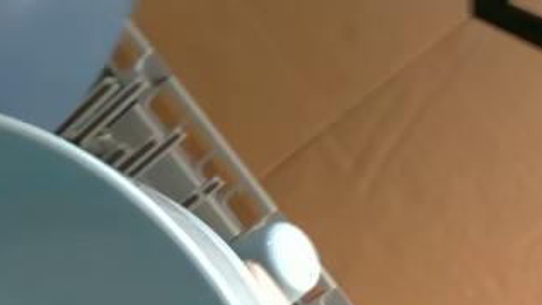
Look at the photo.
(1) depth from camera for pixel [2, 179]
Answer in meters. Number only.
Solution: 0.117
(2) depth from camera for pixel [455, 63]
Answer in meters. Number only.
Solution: 0.686
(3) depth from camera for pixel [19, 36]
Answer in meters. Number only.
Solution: 0.148
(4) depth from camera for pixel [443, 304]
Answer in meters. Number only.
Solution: 0.755
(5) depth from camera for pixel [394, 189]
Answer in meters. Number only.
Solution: 0.731
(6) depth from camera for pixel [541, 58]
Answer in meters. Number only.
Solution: 0.671
